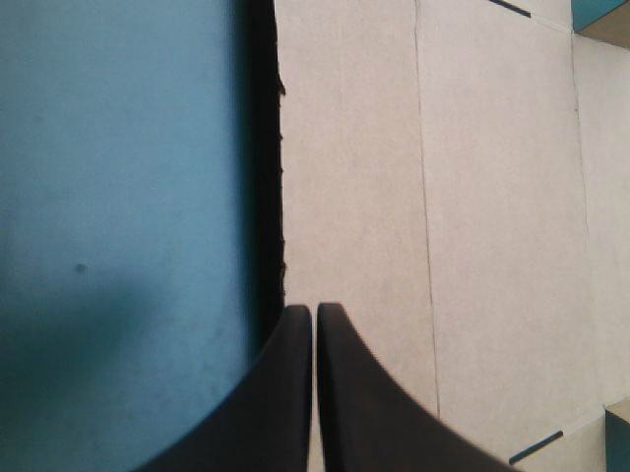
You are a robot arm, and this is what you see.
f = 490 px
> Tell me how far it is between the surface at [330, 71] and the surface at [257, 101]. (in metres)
I get 0.046 m.
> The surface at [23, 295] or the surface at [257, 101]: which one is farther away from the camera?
The surface at [257, 101], by depth.
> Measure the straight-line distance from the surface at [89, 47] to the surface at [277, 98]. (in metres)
Looks like 0.076 m.
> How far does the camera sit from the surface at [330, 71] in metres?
Close to 0.234 m.
